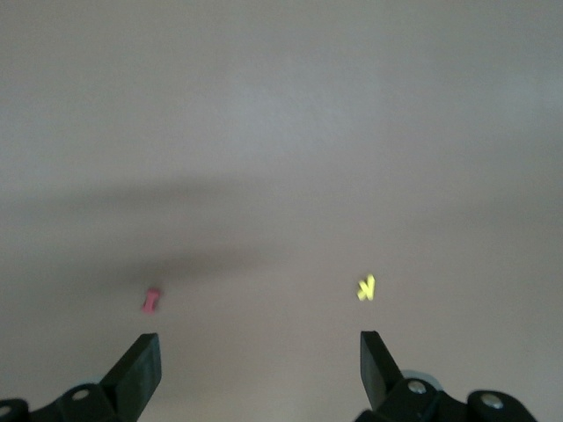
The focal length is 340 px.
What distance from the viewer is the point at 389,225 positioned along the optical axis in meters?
0.50

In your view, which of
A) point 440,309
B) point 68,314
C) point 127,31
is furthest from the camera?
point 440,309

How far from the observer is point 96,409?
96 millimetres

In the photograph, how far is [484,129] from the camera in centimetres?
48.7

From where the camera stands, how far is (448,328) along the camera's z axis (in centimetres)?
54.6

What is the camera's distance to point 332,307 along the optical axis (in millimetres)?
517

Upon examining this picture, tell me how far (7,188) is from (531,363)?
2.770ft

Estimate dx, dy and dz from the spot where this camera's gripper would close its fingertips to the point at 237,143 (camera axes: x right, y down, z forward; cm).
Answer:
(-5.1, -15.1, 28.8)

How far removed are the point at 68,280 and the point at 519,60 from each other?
0.70 meters

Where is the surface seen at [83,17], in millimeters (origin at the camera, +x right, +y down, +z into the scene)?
(-238, -232, 401)

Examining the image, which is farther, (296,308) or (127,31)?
(296,308)

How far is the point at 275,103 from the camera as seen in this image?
1.463 ft

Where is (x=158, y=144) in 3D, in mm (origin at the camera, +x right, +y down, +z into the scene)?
(-161, -88, 440)

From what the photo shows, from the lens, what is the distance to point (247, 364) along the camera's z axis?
52.3cm

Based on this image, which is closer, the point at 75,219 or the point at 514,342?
the point at 75,219

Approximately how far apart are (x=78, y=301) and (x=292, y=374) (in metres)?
0.34

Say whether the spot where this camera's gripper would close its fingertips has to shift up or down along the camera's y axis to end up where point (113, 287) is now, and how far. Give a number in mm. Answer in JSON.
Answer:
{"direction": "down", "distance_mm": 47}

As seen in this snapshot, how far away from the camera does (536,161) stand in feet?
1.66

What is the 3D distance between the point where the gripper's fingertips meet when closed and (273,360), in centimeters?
40.1

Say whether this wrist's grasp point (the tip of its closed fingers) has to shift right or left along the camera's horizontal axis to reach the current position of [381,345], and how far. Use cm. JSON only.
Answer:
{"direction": "right", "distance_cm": 4.9}

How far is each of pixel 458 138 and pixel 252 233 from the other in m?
0.32

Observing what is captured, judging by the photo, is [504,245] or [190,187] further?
[504,245]

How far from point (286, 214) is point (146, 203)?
19.0cm

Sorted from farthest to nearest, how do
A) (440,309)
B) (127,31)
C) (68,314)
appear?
1. (440,309)
2. (68,314)
3. (127,31)

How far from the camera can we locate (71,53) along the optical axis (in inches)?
15.99

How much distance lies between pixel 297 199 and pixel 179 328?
0.26 meters

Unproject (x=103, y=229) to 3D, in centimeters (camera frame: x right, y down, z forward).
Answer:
(-24.3, 2.4, 45.7)
